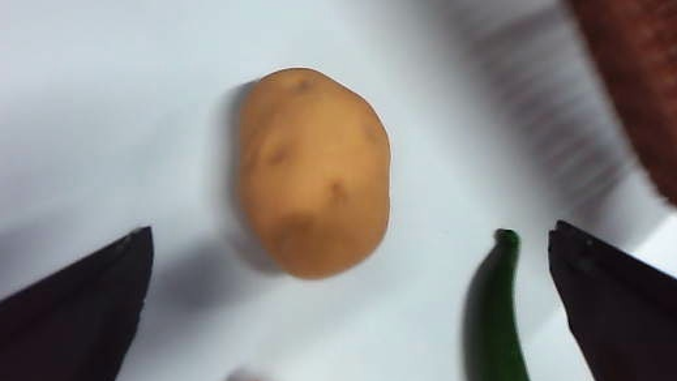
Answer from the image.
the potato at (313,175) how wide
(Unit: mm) approximately 63mm
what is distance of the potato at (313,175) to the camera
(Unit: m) approximately 0.227m
